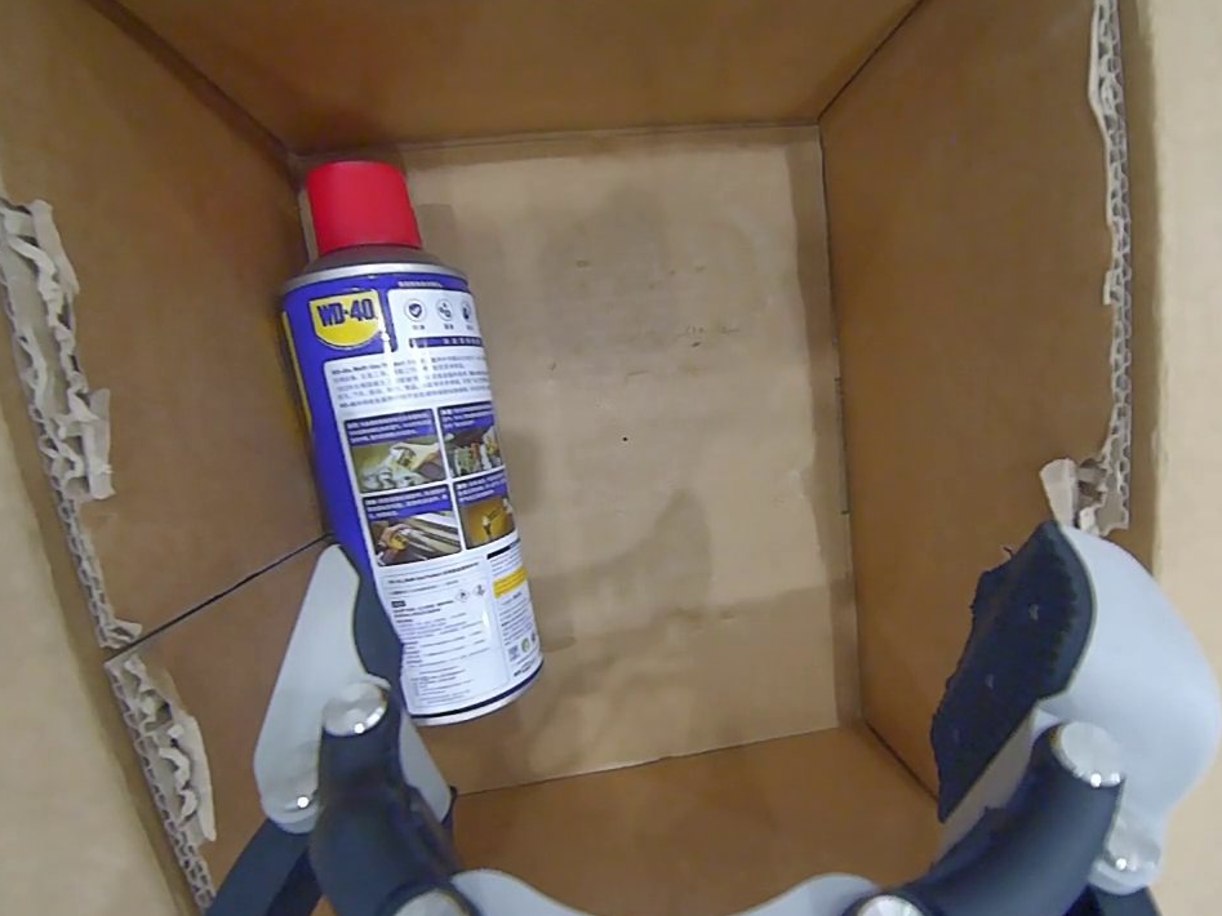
Measure the width of the spray can at x=421, y=466 from the image. I need it in meters. Tell me briefly. Answer: About 0.060 metres, judging by the image.
Please tell me how long the spray can at x=421, y=466 is. I need it in meters. Tell me briefly. Answer: Maybe 0.193 metres.
Based on this photo, what's the distance between the spray can at x=421, y=466 and the box at x=980, y=186, in meters? Answer in a sentence. Answer: My estimate is 0.192 metres.
